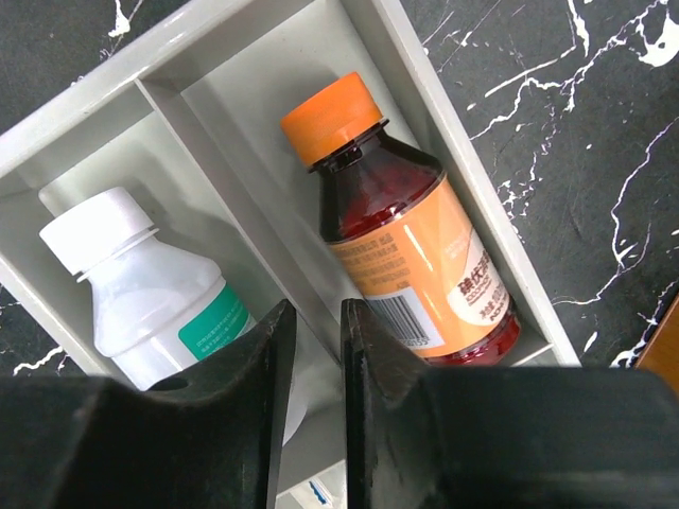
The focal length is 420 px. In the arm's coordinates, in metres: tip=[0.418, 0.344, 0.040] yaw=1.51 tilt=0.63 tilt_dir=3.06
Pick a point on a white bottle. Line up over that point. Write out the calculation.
White bottle: at (149, 286)
Spot straight below the gripper: (317, 305)
Gap right in the picture ≈ -0.051 m
Gap up in the picture ≈ 0.014 m
Picture right, in the arm's axes = (cos(yaw), sin(yaw)) = (cos(1.51), sin(1.51)) = (0.061, 0.998)
Picture up, in the arm's axes = (-sin(yaw), cos(yaw)) = (-0.998, 0.061)
Move = gap right × picture right + gap up × picture up = -0.051 × (0.061, 0.998) + 0.014 × (-0.998, 0.061) = (-0.017, -0.050) m
Target = tip + move = (0.418, 0.344) + (-0.017, -0.050) = (0.401, 0.294) m
Distance to move = √((-0.017)² + (-0.050)²) = 0.053 m
Lined up before the move (within 0.02 m)? 0.053 ≥ 0.02, so no
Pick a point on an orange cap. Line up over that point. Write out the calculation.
Orange cap: at (333, 117)
Spot straight below the gripper: (317, 305)
Gap right in the picture ≈ 0.004 m
Gap up in the picture ≈ 0.062 m
Picture right, in the arm's axes = (cos(yaw), sin(yaw)) = (cos(1.51), sin(1.51)) = (0.061, 0.998)
Picture up, in the arm's axes = (-sin(yaw), cos(yaw)) = (-0.998, 0.061)
Move = gap right × picture right + gap up × picture up = 0.004 × (0.061, 0.998) + 0.062 × (-0.998, 0.061) = (-0.062, 0.008) m
Target = tip + move = (0.418, 0.344) + (-0.062, 0.008) = (0.356, 0.352) m
Distance to move = √((-0.062)² + 0.008²) = 0.063 m
Lined up before the move (within 0.02 m)? 0.063 ≥ 0.02, so no
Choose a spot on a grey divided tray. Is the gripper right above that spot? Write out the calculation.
Grey divided tray: at (451, 159)
Spot straight below the gripper: (317, 305)
Gap right in the picture ≈ 0.043 m
Gap up in the picture ≈ 0.052 m
Picture right, in the arm's axes = (cos(yaw), sin(yaw)) = (cos(1.51), sin(1.51)) = (0.061, 0.998)
Picture up, in the arm's axes = (-sin(yaw), cos(yaw)) = (-0.998, 0.061)
Move = gap right × picture right + gap up × picture up = 0.043 × (0.061, 0.998) + 0.052 × (-0.998, 0.061) = (-0.049, 0.046) m
Target = tip + move = (0.418, 0.344) + (-0.049, 0.046) = (0.369, 0.390) m
Distance to move = √((-0.049)² + 0.046²) = 0.067 m
Lined up (within 0.02 m)? 0.067 ≥ 0.02, so no
